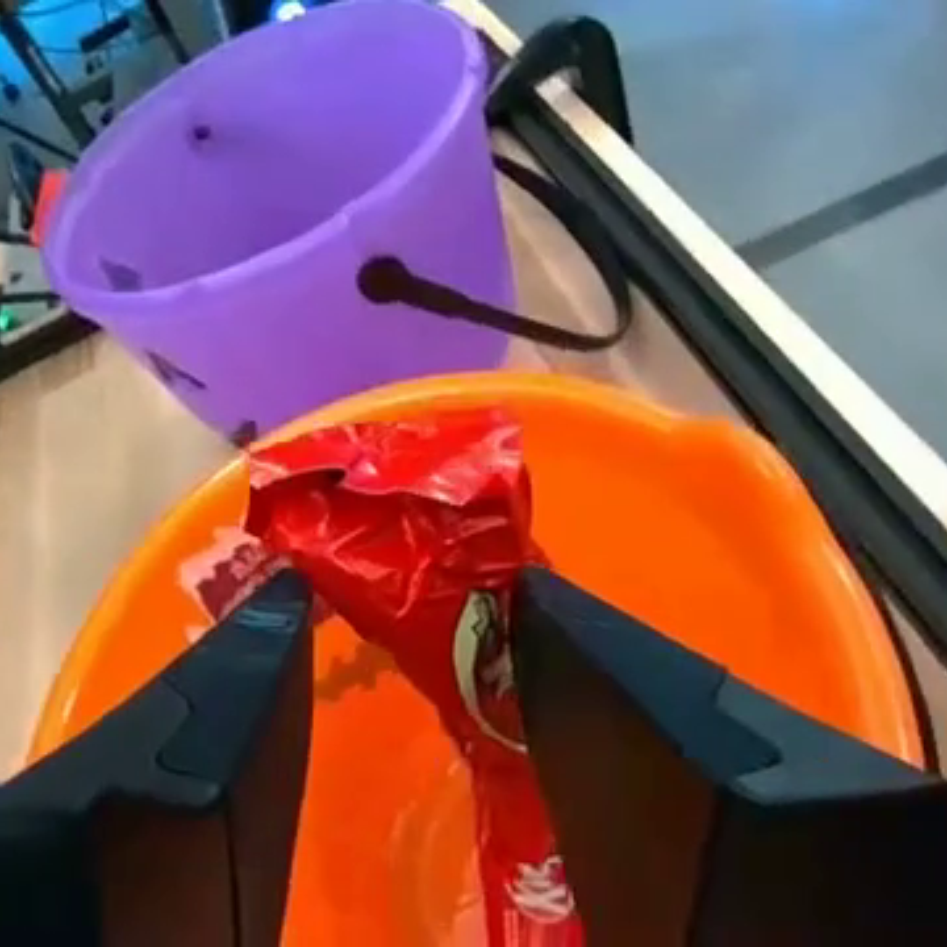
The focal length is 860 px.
Operator: The orange bucket at <751, 606> would end up on which side, right or left, if the picture were turned through 180°?
Robot: left
Operator: If only the right half of the picture were kept, would the part of the orange bucket at <751, 606> be cropped out?
Robot: no
